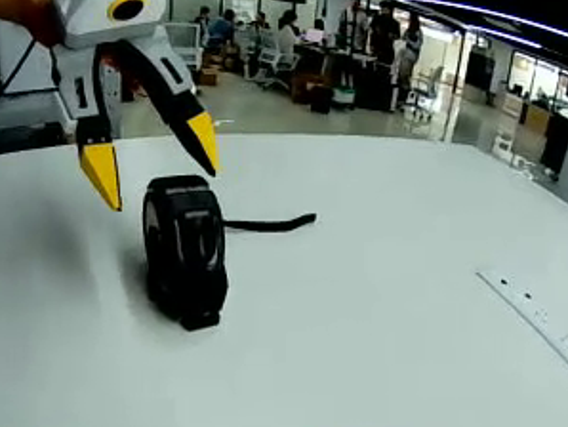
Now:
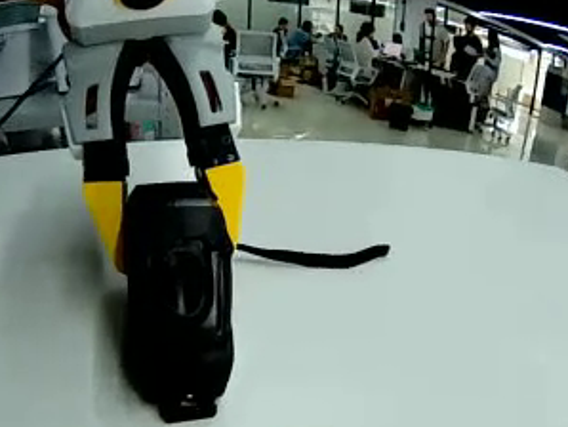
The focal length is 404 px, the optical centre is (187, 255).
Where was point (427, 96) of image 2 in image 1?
[349, 79]
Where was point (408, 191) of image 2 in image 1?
[329, 173]
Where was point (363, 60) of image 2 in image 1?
[284, 46]
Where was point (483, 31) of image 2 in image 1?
[404, 14]
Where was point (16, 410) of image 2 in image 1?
[80, 340]
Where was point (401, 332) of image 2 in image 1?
[328, 271]
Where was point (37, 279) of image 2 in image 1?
[59, 254]
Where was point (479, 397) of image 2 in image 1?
[388, 308]
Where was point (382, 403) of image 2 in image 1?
[321, 312]
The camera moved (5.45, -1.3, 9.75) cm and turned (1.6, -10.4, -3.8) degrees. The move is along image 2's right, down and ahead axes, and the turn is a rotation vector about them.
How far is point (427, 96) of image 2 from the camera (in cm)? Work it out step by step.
In image 1: (349, 79)
Lens distortion: too large to triangulate
Depth ≈ 394.0 cm
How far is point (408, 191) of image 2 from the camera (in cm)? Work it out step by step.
In image 1: (329, 173)
Lens distortion: too large to triangulate
Depth ≈ 40.6 cm
